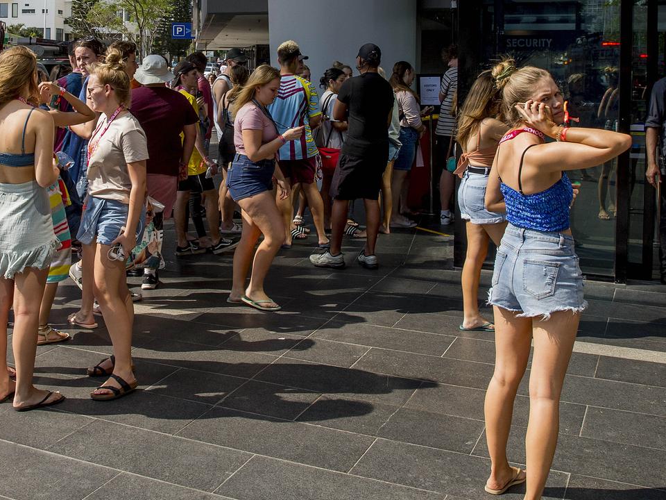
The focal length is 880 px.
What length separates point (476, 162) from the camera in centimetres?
568

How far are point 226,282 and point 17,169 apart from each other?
3340mm

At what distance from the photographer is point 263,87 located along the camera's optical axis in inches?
252

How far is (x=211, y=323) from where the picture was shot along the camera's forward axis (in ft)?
20.7

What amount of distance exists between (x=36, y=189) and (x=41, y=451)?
1340 mm

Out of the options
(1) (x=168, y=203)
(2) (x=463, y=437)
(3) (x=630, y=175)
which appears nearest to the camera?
(2) (x=463, y=437)

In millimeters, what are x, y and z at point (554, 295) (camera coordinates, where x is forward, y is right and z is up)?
(3396, 839, -172)

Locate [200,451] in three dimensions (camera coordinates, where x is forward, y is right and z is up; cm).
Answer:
(411, -62, -94)

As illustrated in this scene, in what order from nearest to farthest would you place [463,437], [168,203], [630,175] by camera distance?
[463,437]
[168,203]
[630,175]

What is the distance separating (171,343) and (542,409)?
3.02m

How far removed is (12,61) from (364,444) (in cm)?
262

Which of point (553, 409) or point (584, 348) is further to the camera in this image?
point (584, 348)

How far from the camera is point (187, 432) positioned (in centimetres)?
432

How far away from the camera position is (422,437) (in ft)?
14.1

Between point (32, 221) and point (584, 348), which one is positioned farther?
point (584, 348)

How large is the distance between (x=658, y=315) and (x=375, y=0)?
7.46 meters

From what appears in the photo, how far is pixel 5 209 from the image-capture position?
14.7 feet

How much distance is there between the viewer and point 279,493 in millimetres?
3712

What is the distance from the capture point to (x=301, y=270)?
8097mm

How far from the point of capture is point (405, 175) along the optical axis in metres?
10.4

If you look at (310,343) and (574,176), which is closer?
(310,343)

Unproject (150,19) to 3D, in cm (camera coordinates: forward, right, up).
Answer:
(6190, -1289, 1622)

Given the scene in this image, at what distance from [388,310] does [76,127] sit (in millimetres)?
2639
